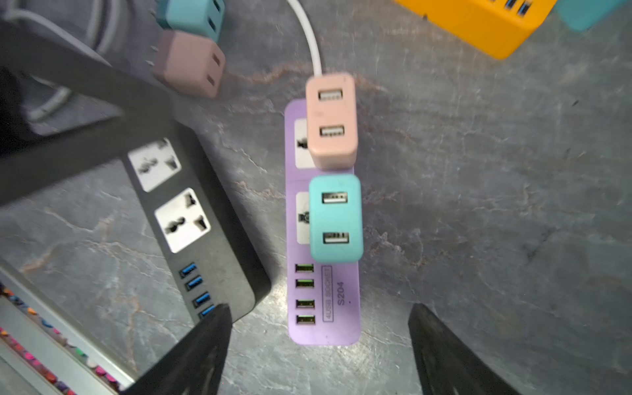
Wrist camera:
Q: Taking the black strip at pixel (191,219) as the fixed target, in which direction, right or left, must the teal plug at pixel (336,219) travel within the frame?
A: left
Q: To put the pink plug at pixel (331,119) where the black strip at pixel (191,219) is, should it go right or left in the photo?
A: left
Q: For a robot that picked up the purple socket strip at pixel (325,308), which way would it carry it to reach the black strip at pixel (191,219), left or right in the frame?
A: left
